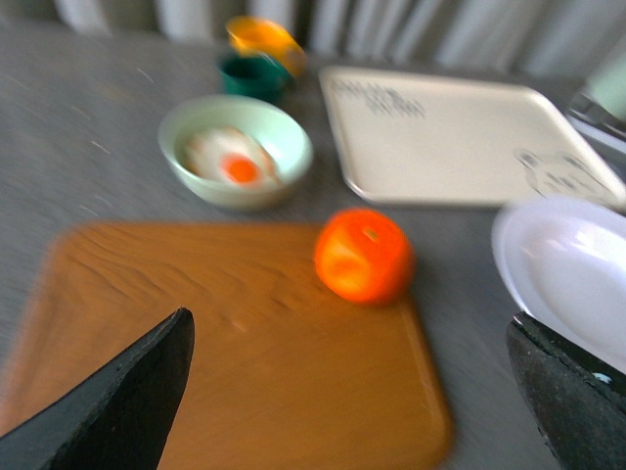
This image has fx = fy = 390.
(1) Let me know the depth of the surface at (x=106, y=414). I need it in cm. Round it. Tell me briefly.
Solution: Close to 6 centimetres.
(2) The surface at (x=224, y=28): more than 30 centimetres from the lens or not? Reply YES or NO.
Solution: YES
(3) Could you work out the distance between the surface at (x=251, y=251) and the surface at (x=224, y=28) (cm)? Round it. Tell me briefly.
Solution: It's about 43 centimetres.
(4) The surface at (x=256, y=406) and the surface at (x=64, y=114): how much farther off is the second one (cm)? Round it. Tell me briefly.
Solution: Roughly 17 centimetres farther from the camera.
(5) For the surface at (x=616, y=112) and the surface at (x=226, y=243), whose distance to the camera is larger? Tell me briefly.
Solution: The surface at (x=616, y=112).
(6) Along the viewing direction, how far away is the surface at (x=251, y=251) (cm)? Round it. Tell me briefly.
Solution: Looks like 34 centimetres.
